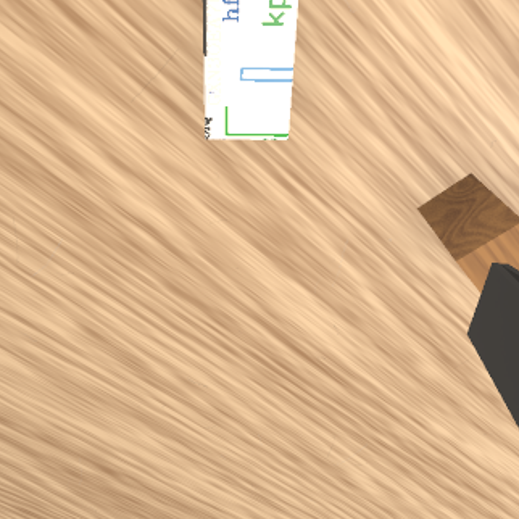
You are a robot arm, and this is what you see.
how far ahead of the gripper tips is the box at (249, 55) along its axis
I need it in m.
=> 0.111
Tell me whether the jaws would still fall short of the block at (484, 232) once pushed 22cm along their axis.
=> No.
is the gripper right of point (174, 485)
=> Yes.
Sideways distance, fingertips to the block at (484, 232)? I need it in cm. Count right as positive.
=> 10.8
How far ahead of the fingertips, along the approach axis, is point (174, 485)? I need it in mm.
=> 138
